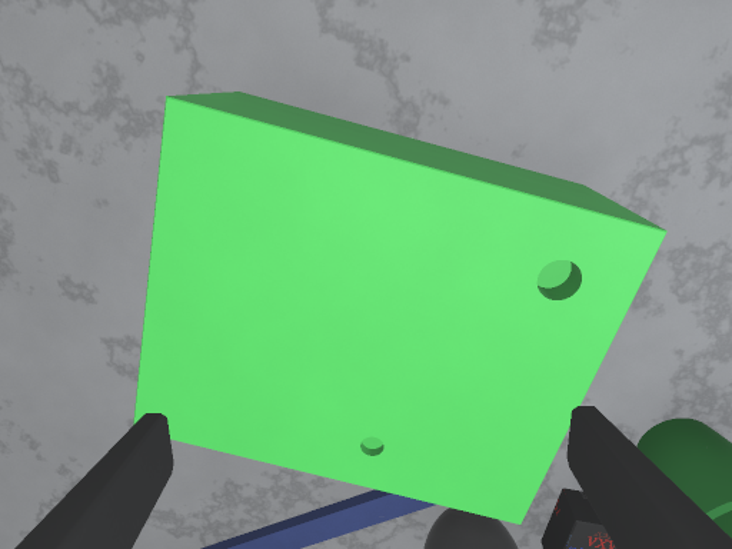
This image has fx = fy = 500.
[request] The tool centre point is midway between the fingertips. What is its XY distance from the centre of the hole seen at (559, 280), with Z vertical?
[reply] around 0.064m
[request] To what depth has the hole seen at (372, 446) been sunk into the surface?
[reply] around 0.004m
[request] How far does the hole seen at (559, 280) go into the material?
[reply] around 0.011m
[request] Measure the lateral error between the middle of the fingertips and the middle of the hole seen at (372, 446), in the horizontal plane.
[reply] around 0.055m
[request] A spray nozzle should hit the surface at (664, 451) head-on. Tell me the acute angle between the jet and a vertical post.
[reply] around 80 degrees
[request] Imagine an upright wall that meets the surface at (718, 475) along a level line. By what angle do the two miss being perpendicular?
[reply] around 84 degrees
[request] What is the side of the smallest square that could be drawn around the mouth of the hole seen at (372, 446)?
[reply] around 0.009m
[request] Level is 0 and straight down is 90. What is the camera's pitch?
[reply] around 69 degrees
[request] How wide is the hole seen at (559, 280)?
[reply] around 0.015m
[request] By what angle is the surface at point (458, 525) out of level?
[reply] around 79 degrees
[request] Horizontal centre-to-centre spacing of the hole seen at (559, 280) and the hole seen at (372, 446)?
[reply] around 0.096m
